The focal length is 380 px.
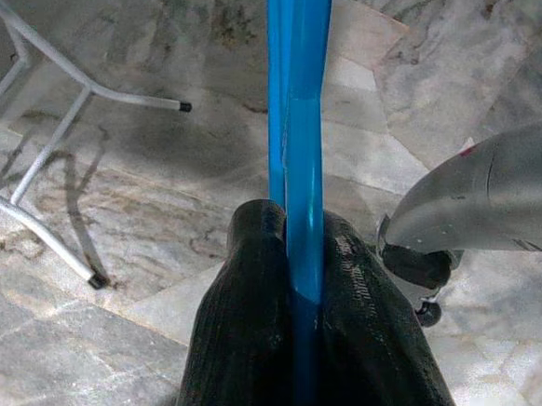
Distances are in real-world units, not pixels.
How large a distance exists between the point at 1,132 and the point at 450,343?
3.973ft

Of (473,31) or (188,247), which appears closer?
(188,247)

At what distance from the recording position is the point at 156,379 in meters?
0.754

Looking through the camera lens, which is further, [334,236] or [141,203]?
[141,203]

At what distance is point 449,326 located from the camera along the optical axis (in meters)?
0.772

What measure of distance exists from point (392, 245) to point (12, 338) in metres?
0.819

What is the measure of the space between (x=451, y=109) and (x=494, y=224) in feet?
2.735

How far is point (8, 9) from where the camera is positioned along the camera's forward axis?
2.433 feet

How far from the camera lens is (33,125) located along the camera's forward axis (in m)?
1.016

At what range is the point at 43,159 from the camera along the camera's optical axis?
2.699ft

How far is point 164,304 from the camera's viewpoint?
2.659ft

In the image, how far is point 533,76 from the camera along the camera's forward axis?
1053mm

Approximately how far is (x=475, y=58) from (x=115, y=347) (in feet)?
3.904

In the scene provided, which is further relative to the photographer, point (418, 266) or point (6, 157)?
point (6, 157)

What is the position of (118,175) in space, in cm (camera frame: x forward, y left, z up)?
(94.1, 38.0, 6.8)

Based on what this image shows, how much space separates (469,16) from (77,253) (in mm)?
1276

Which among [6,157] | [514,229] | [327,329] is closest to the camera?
[327,329]

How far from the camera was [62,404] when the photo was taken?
74.6 centimetres

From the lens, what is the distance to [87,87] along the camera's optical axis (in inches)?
34.69

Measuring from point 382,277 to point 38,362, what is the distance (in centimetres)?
93.1

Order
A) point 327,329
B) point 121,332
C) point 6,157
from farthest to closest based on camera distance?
point 6,157
point 121,332
point 327,329

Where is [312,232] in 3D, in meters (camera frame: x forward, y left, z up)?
(0.069, -0.007, -0.005)

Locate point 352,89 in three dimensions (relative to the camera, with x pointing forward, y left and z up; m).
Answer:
(1.062, -0.226, 0.314)
